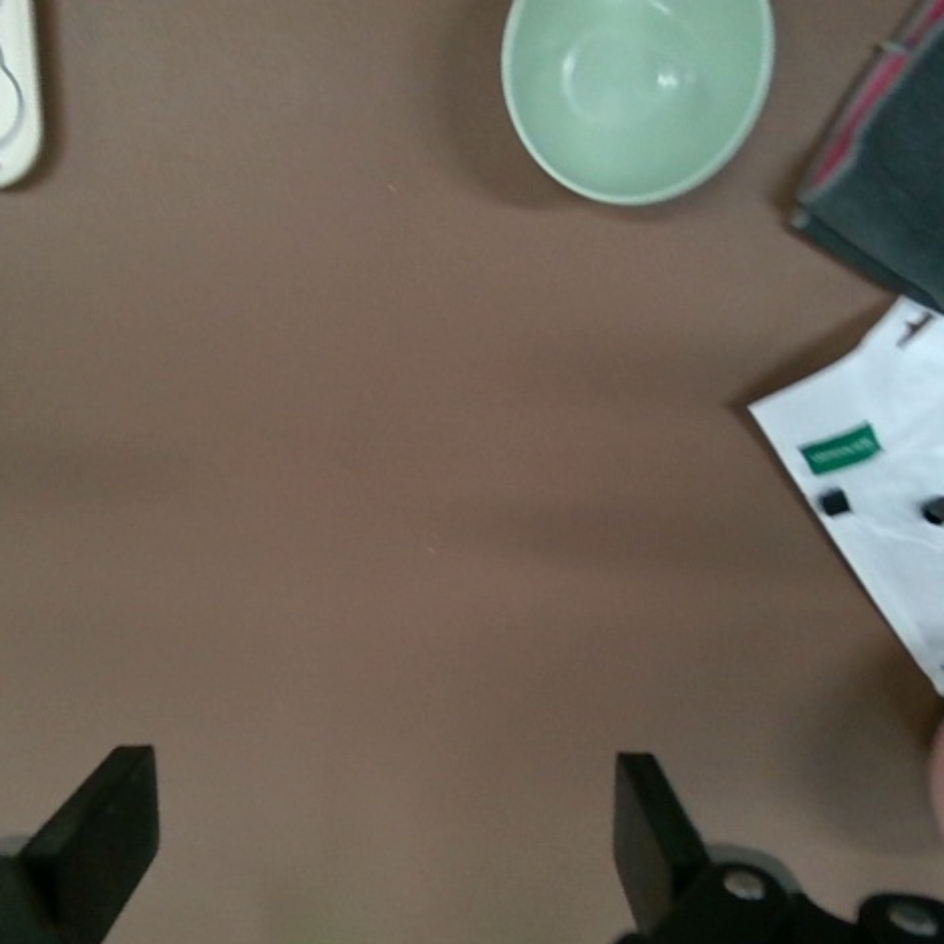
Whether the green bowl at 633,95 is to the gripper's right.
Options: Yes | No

Yes

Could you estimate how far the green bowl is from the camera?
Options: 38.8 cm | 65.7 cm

38.8 cm

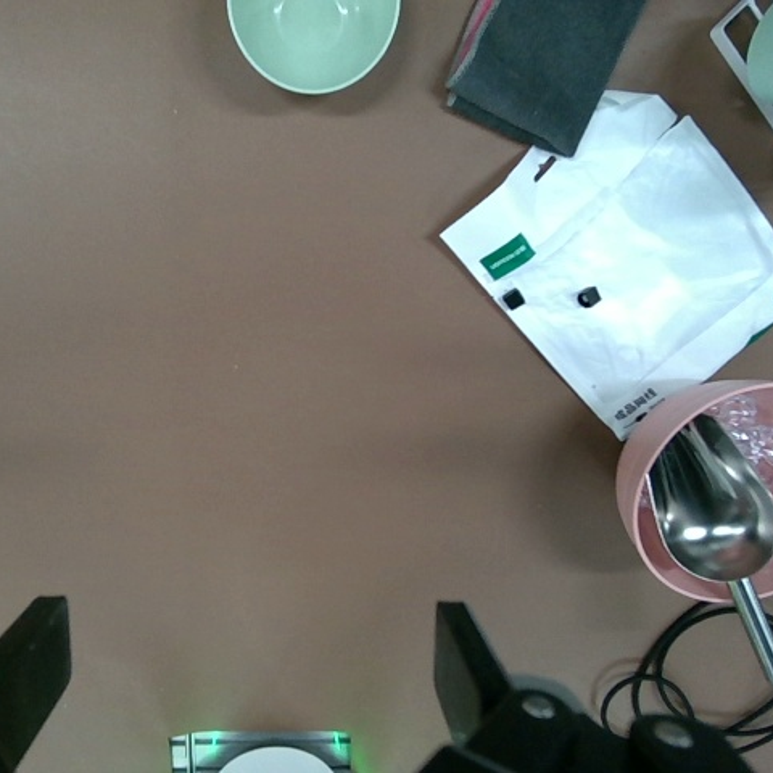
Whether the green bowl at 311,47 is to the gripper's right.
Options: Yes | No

Yes

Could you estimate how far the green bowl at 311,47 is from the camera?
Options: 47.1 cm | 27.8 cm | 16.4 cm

47.1 cm

